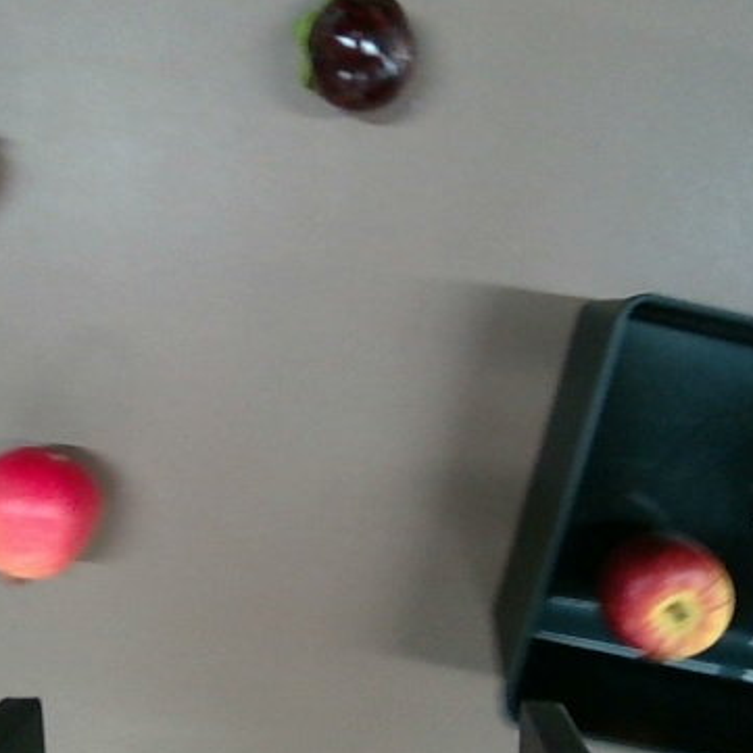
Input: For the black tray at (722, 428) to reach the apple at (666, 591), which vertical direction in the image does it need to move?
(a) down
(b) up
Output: a
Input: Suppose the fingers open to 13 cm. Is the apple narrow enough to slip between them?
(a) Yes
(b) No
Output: a
